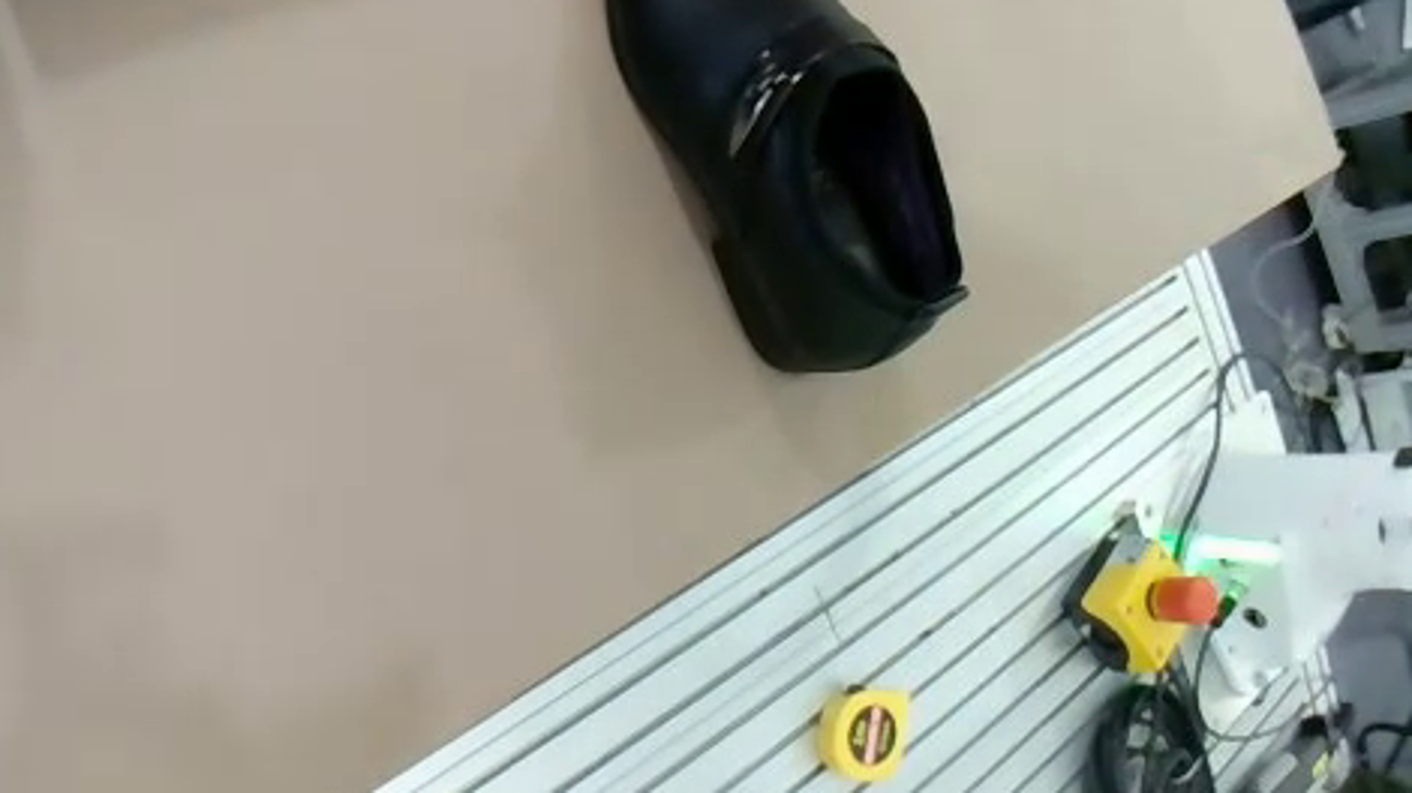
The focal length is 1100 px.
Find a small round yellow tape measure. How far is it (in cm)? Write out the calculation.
Position in the image: (866, 722)
Endpoints: (859, 778), (868, 689)
Span in the image = sqrt((868 - 859)^2 + (778 - 689)^2) = 89 px
Physical span ≈ 5.7 cm
Depth = focal length * physical span / span in the image = 1100 * 5.7 / 89 = 70.4 cm
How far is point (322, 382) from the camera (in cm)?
39.5
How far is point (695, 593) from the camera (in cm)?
64.9
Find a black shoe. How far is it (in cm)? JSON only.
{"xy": [773, 97], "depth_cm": 41.5}
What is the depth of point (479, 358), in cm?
43.0
